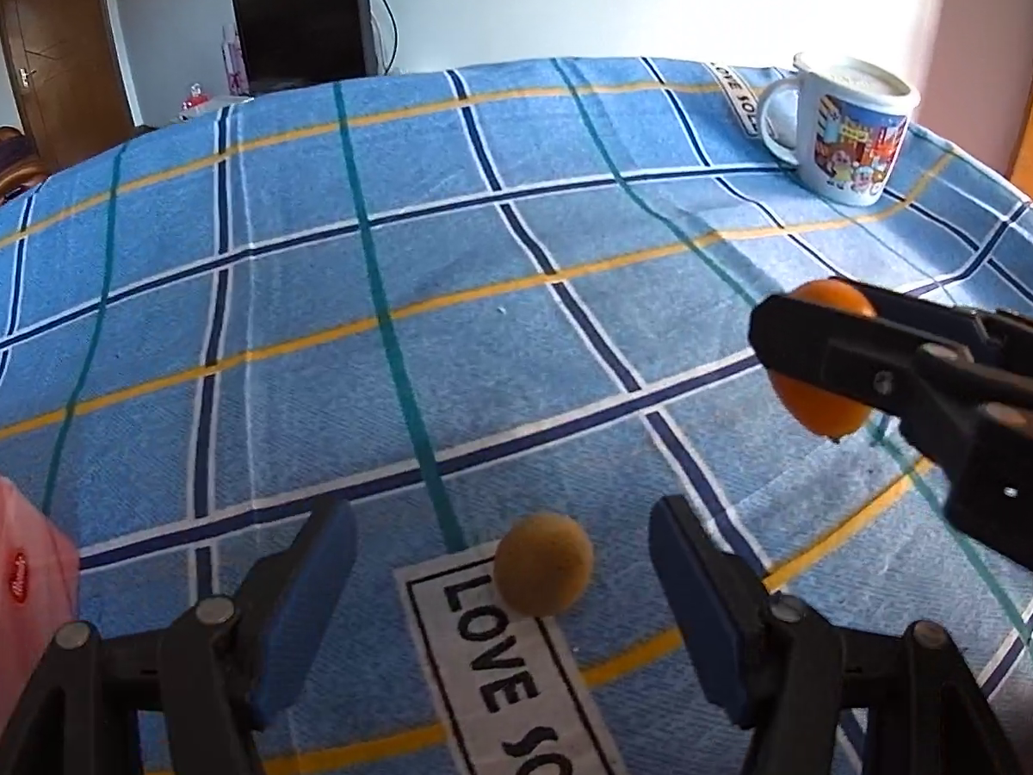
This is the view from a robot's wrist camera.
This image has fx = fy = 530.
**Question:** the small tan round fruit, width
**Answer:** 1.0 inches.

**Question:** Need depth of the small tan round fruit from the camera.
**Answer:** 4.8 inches.

**Question:** Measure how far the table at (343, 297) and the printed mug at (847, 132) are from each other.
**Answer:** 13.1 inches.

